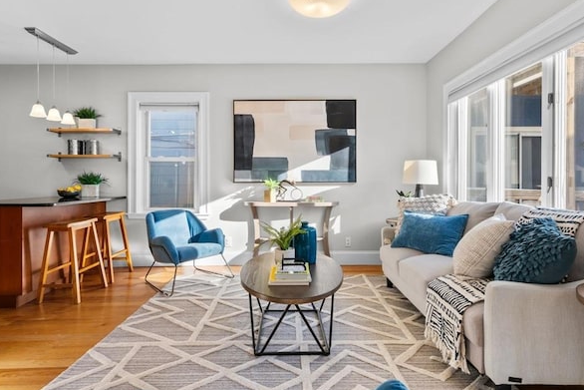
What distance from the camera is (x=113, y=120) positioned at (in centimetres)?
432

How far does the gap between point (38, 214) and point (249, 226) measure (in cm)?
221

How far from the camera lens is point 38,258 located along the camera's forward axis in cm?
314

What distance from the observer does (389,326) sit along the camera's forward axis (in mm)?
2522

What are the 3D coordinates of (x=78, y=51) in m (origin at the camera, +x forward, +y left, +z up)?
(3.86, 2.46, 1.65)

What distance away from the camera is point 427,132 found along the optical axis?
4381mm

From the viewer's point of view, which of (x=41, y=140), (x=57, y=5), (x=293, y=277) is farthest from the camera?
(x=41, y=140)

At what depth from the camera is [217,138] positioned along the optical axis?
4338 mm

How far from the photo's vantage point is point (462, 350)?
1.78 m

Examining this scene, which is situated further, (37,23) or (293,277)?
(37,23)

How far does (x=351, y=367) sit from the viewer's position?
77.8 inches

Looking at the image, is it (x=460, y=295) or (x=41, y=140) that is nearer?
(x=460, y=295)

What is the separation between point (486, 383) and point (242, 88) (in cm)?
383

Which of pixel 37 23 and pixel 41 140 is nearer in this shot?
pixel 37 23

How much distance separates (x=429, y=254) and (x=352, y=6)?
2195mm

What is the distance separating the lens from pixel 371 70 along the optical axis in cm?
433

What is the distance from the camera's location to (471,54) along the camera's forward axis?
330 centimetres

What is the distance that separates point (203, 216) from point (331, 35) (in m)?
2.60

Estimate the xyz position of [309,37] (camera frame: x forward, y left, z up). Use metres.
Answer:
(3.53, -0.18, 1.65)

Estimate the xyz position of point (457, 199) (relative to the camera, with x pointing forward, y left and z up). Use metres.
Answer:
(3.77, -1.83, -0.05)

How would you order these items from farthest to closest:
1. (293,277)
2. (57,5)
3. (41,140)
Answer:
(41,140) > (57,5) > (293,277)

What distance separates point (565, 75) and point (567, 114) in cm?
26

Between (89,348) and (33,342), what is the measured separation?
0.45m
